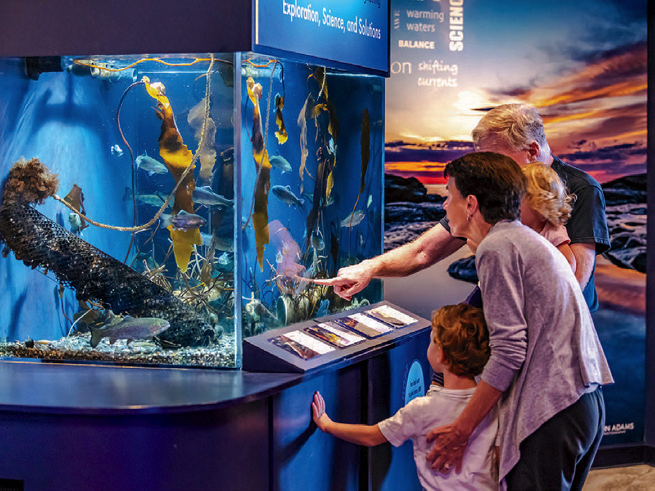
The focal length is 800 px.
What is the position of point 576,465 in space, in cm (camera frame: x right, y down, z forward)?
(74, 65, 239)

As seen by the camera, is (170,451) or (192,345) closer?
(170,451)

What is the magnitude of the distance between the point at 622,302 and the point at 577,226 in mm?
2400

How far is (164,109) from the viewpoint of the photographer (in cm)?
272

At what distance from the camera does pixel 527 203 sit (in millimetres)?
2670

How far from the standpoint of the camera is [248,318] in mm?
2749

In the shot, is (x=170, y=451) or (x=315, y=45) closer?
(x=170, y=451)

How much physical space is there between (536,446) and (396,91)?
9.54 ft

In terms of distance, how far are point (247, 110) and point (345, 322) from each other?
1042mm

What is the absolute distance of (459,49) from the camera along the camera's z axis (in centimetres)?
483

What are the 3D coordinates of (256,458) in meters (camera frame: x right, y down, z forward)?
(-0.22, 0.66, 2.46)

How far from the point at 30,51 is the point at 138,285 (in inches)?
35.8

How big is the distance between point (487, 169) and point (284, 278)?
3.15ft

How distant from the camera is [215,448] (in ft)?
7.73

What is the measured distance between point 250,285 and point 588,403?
3.80 feet

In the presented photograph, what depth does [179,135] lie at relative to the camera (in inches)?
106

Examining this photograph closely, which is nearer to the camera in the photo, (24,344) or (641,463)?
(24,344)

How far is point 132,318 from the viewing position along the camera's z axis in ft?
9.27

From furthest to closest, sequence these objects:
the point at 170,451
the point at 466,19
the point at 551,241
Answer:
the point at 466,19 → the point at 551,241 → the point at 170,451

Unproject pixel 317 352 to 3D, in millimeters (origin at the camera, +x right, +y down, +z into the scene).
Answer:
(-37, 382, 2842)

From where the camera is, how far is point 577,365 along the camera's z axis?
2.28 metres

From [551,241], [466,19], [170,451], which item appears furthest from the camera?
[466,19]

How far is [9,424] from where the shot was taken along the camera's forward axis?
2376 mm
